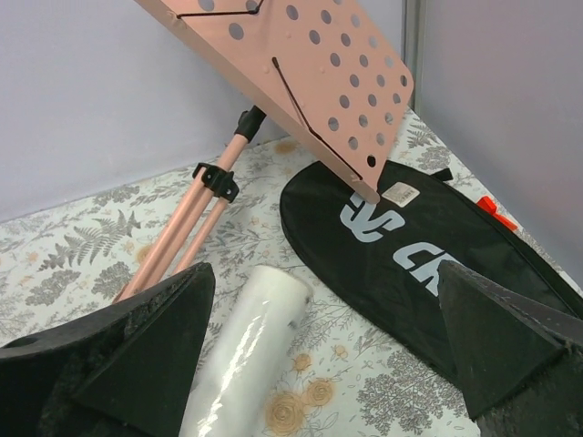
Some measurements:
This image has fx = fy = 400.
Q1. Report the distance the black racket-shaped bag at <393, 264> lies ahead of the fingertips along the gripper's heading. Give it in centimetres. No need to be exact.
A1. 19 centimetres along the approach axis.

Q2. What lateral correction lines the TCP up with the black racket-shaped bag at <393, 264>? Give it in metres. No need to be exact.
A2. Maybe 0.08 metres to the right.

